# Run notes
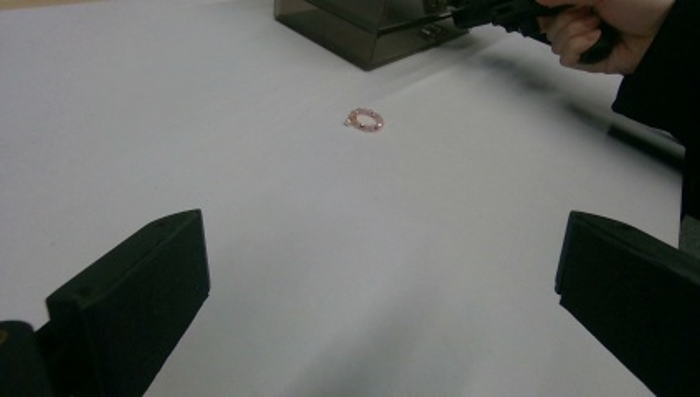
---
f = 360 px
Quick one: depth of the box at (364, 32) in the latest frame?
32.0 cm
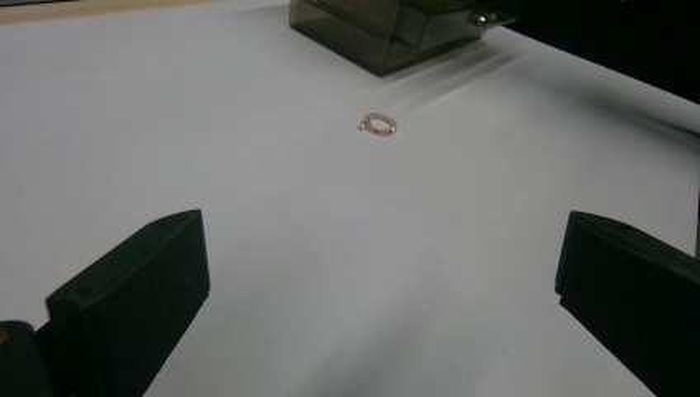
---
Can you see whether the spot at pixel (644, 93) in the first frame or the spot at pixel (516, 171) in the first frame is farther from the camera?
the spot at pixel (644, 93) in the first frame
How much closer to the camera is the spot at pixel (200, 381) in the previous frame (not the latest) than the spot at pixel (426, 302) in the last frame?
4.5 cm
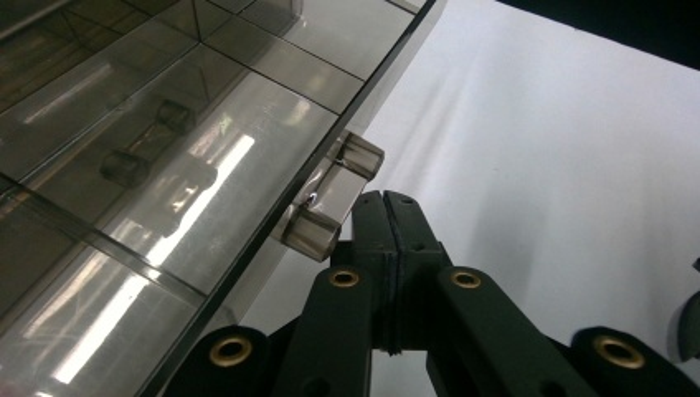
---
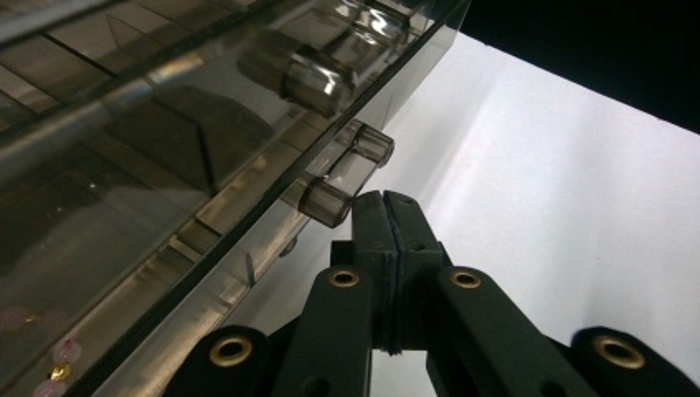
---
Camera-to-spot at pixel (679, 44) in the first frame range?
29.7 cm
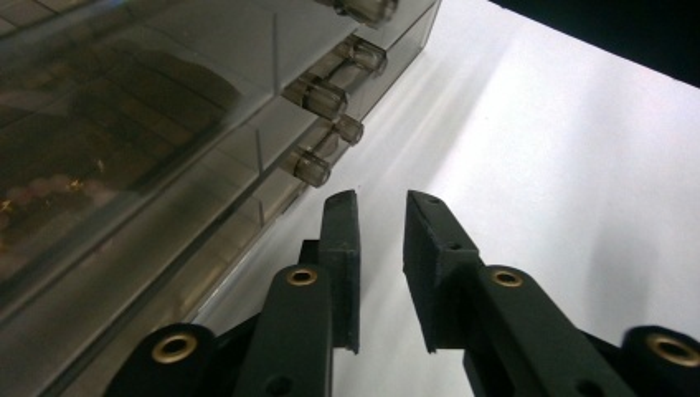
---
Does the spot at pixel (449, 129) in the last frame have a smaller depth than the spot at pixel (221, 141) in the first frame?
yep
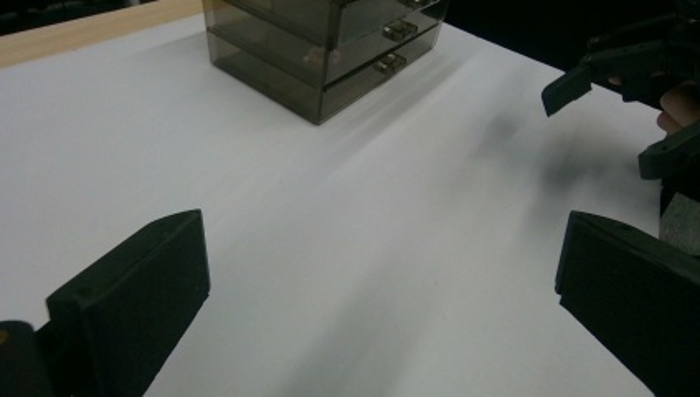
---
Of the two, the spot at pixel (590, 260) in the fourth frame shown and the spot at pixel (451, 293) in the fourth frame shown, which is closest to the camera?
the spot at pixel (451, 293) in the fourth frame shown
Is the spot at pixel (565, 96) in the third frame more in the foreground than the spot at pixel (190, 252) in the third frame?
nope
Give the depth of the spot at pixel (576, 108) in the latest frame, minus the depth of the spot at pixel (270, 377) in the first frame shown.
26.4 cm
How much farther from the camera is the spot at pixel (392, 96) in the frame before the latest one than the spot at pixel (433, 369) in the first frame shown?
2.6 cm
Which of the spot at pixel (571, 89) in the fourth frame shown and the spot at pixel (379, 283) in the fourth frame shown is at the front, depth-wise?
the spot at pixel (379, 283) in the fourth frame shown
